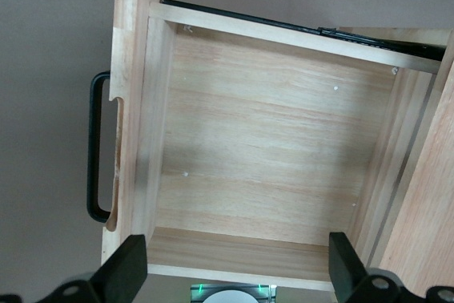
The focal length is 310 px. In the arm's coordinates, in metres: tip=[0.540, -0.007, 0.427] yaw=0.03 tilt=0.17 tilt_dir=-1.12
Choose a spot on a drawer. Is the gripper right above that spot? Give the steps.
Drawer: pixel (265, 143)
Spot straight below the gripper: (233, 108)
Offset right in the image: about 0.038 m
Offset up in the image: about -0.045 m
Image right, in the arm's axes = (cos(yaw), sin(yaw)) = (cos(0.03), sin(0.03)) = (1.000, 0.030)
Image up, in the arm's axes = (-sin(yaw), cos(yaw)) = (-0.030, 1.000)
Move = offset right * image right + offset up * image up = 0.038 * (1.000, 0.030) + (-0.045) * (-0.030, 1.000) = (0.039, -0.044) m
Goal = tip + move = (0.540, -0.007) + (0.039, -0.044) = (0.579, -0.051) m
Length of the move = sqrt(0.039^2 + (-0.044)^2) = 0.059 m
Lined up (within 0.02 m)? 0.059 >= 0.02, so no
